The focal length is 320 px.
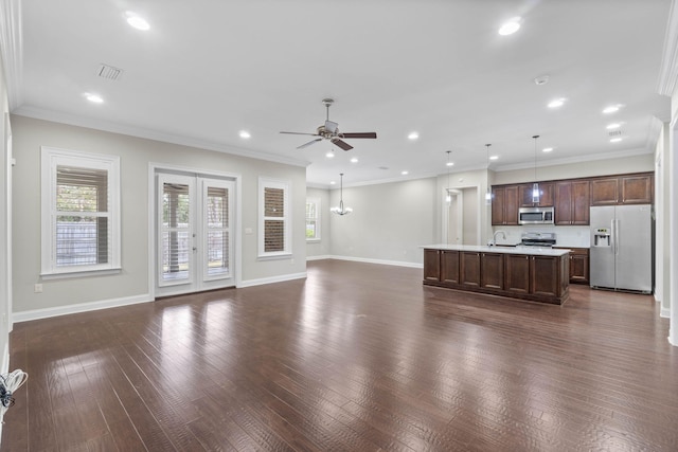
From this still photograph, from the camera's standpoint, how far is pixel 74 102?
420 cm

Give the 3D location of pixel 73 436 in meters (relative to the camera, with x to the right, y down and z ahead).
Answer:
(-1.68, 1.34, 2.02)

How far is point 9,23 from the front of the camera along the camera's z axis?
2.40 metres

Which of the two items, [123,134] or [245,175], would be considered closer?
[123,134]

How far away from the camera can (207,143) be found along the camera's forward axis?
6.16m

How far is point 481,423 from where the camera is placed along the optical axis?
2100 mm

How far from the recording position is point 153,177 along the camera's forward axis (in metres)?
5.52

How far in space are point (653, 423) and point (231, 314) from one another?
4475 millimetres

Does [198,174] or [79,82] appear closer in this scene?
[79,82]

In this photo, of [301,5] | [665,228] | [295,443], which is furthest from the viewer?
[665,228]

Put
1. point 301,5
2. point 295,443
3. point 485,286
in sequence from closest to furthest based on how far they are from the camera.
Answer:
point 295,443
point 301,5
point 485,286

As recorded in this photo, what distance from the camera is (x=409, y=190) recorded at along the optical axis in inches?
404

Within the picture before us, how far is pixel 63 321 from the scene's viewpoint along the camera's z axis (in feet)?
14.3

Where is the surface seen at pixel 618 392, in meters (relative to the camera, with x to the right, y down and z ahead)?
(2.19, 1.31, 2.50)

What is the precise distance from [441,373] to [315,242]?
31.7ft

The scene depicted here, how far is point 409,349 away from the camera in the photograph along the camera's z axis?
3342 mm

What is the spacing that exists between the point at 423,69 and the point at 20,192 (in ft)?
17.7

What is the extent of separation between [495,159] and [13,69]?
8.29 m

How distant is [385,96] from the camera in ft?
13.1

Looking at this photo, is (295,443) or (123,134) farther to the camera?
(123,134)

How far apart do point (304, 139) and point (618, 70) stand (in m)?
4.43

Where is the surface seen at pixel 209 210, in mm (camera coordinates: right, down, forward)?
(-2560, -314, 6270)

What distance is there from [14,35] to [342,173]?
25.2ft
